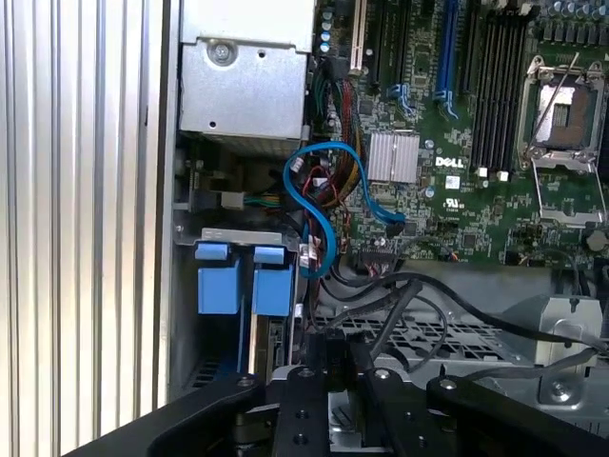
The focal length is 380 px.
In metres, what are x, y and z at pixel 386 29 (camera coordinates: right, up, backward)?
(0.073, 0.180, -0.329)

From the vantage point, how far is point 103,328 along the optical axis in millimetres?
356

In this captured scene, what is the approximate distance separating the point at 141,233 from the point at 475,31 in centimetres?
35.3

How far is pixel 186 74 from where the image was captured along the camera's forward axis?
0.187 m

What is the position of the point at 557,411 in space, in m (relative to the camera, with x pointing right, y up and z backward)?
(0.199, -0.140, -0.292)

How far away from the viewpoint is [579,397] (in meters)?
0.292

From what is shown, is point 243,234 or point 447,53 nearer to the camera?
point 243,234

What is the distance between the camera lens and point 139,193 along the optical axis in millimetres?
346

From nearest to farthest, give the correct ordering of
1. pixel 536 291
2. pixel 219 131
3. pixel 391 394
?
pixel 391 394 → pixel 219 131 → pixel 536 291

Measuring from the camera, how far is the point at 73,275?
1.142ft

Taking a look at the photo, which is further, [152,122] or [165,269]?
[152,122]

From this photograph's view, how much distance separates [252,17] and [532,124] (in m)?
0.286

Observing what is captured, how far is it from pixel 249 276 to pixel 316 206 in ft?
0.223

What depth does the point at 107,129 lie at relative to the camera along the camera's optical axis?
0.338 metres

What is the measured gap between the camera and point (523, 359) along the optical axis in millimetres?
293

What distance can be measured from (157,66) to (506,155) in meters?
0.329

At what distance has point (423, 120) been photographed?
0.340 metres

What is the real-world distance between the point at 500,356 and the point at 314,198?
0.194 meters

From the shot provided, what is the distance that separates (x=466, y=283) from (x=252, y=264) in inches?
9.58

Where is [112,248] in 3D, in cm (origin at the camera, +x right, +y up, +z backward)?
(-17.8, -1.3, -34.9)

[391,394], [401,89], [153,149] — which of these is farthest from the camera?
[153,149]

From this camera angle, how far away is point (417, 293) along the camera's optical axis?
1.148 feet

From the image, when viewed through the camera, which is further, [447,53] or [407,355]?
[447,53]
